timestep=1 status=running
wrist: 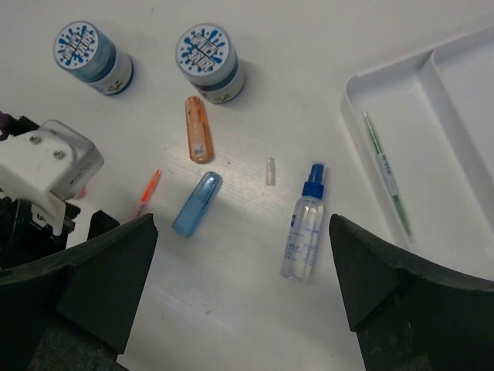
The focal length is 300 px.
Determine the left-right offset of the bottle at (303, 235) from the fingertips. 2.3 inches to the right
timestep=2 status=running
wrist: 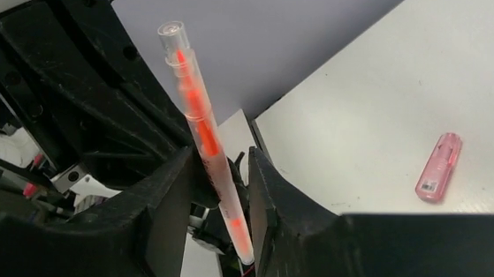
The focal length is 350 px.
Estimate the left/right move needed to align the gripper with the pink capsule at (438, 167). 9.2 inches to the right
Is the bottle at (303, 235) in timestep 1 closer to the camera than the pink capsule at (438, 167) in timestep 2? yes
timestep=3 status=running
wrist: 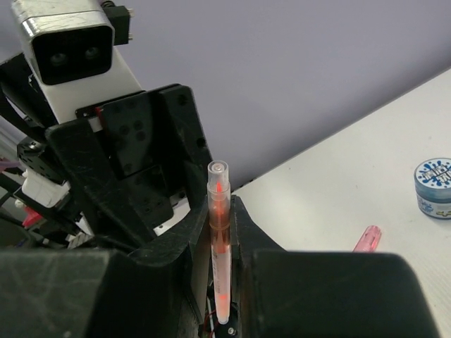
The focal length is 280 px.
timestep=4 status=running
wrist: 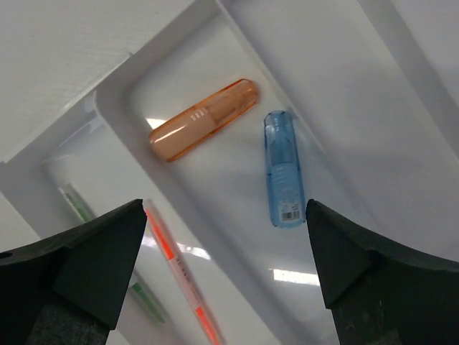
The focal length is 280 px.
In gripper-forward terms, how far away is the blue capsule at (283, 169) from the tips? about 2.0 inches
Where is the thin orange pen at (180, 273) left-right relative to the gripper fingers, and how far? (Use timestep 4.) 1.6 inches to the left
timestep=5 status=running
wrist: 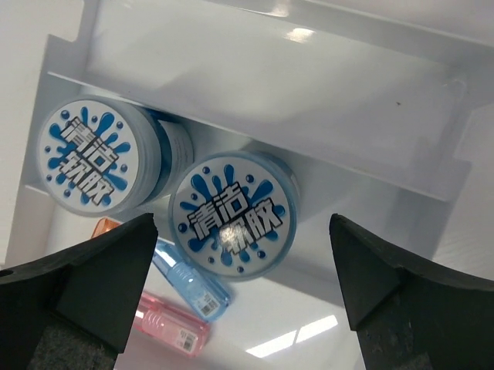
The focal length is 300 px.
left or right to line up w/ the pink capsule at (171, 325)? left
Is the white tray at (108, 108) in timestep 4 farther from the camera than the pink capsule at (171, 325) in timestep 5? no
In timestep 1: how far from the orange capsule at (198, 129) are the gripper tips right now about 9.7 inches
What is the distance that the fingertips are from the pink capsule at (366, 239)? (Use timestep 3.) about 14.9 inches
